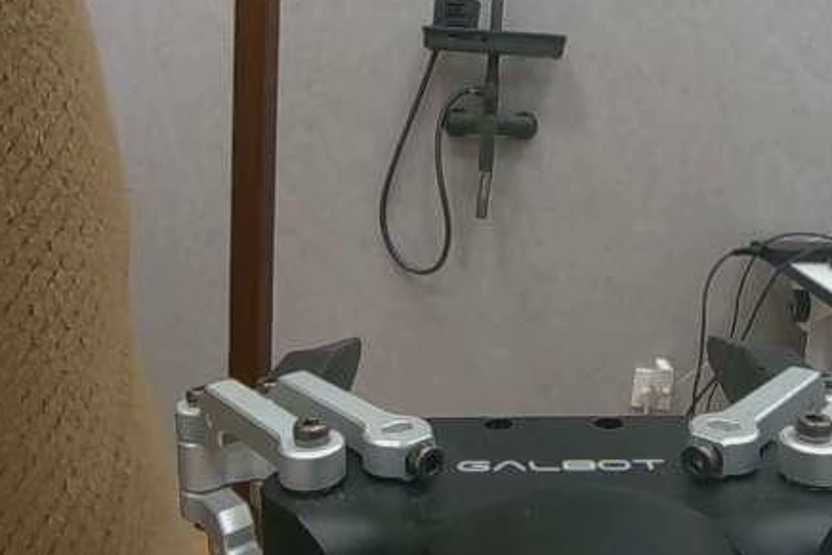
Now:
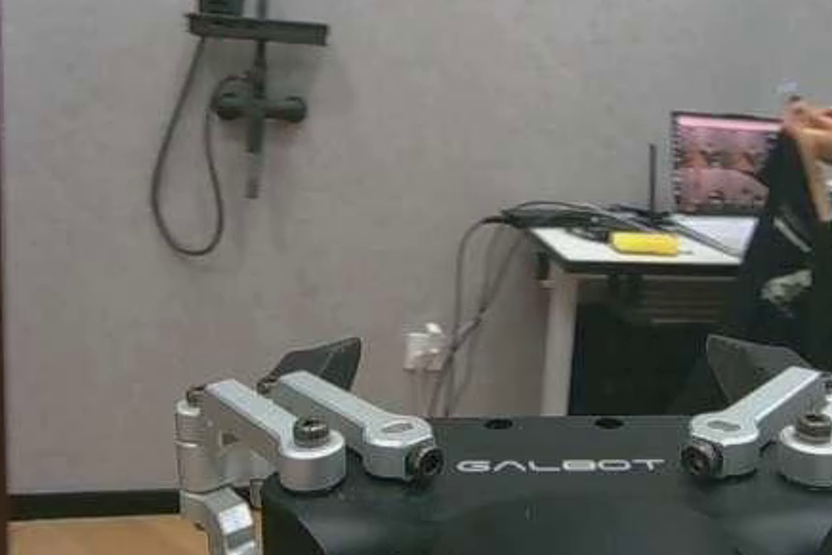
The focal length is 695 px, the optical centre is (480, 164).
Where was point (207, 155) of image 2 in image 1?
[437, 172]
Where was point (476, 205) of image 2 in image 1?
[716, 233]
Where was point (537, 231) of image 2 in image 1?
[798, 267]
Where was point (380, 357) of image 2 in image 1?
[605, 393]
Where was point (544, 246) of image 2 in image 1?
[811, 286]
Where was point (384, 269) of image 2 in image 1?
[613, 297]
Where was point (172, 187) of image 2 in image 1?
[401, 204]
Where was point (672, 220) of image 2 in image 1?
out of view
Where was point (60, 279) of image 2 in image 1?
[293, 290]
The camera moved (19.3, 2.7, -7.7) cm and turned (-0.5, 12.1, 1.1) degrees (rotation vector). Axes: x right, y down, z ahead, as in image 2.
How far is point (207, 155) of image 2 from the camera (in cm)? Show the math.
Same point in image 1: (437, 172)
Lens distortion: small
With the camera's turn undone = (437, 172) rotated by (0.5, -12.1, -1.1) degrees = (286, 168)
Parallax in x = 286 - 207 = 79 px
Pixels from centre = 286 - 480 = -194 px
Depth = (focal length * move right - pixels from centre * move ahead) / parallax = (695 * 19.3 - (-194) * (-7.7)) / 79 = (13413.5 - 1493.8) / 79 = 11919.7 / 79 = 150.9 cm
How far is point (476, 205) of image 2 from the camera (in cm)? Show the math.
Same point in image 1: (716, 233)
Lens distortion: small
With the camera's turn undone = (716, 233) rotated by (0.5, -12.1, -1.1) degrees = (562, 221)
Parallax in x = 562 - 476 = 86 px
Pixels from centre = 562 - 480 = 82 px
Depth = (focal length * move right - pixels from centre * move ahead) / parallax = (695 * 19.3 - 82 * (-7.7)) / 86 = (13413.5 - (-631.4)) / 86 = 14044.9 / 86 = 163.3 cm
